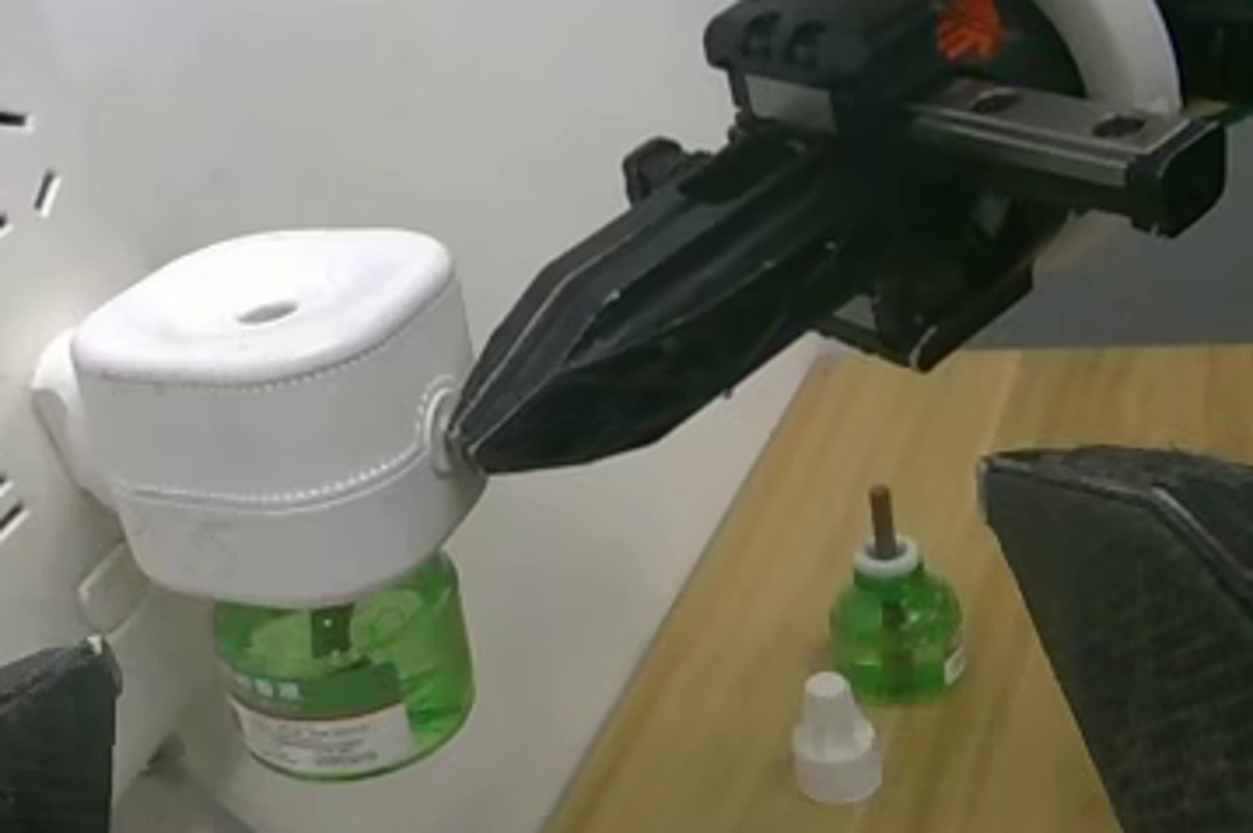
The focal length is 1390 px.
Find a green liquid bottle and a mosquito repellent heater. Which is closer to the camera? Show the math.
Green liquid bottle: at (337, 684), depth ≈ 21.2 cm
Mosquito repellent heater: at (271, 393), depth ≈ 18.6 cm
Depths: 18.6 < 21.2
Closer: mosquito repellent heater
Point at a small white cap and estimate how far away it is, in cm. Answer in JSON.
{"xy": [831, 736], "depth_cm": 42.9}
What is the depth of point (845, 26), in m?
0.205
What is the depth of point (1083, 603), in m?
0.093
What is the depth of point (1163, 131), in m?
0.179
